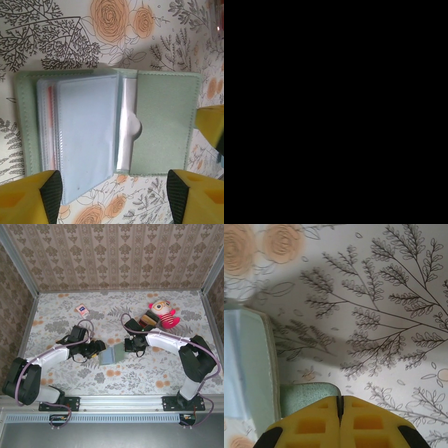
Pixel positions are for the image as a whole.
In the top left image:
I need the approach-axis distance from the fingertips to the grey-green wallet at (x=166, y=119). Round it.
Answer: 8 centimetres
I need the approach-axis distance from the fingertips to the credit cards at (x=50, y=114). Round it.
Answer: 4 centimetres
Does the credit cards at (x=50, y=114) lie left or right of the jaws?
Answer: left
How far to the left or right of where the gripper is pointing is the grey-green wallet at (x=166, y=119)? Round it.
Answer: right 5 centimetres
